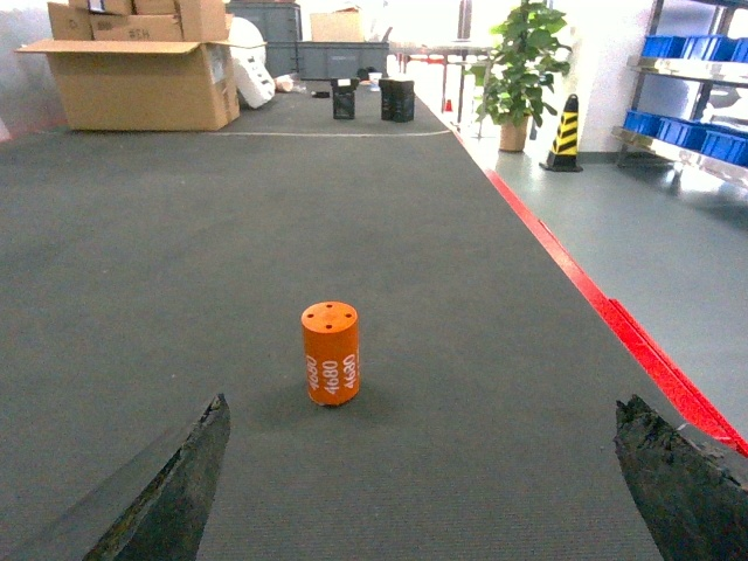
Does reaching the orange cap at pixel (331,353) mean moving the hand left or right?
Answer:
Left.
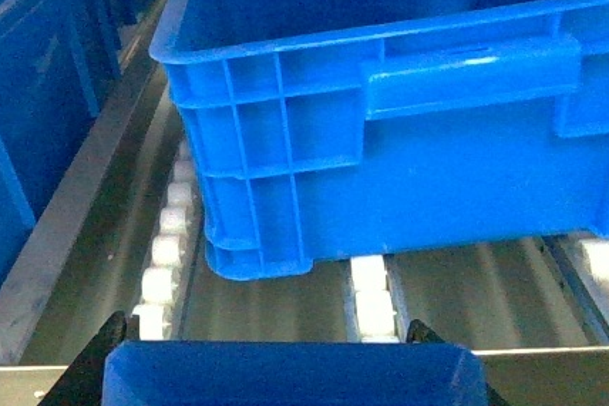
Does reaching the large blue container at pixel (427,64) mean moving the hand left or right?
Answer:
Right.
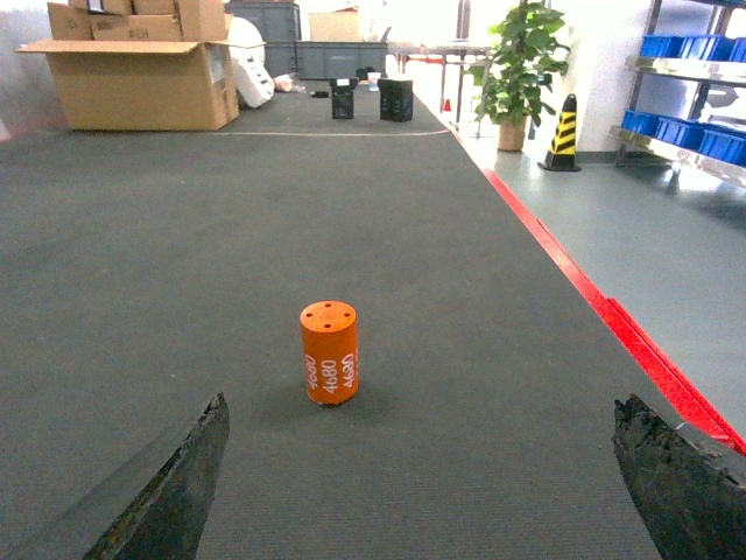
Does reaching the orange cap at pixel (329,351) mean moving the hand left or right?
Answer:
Left.
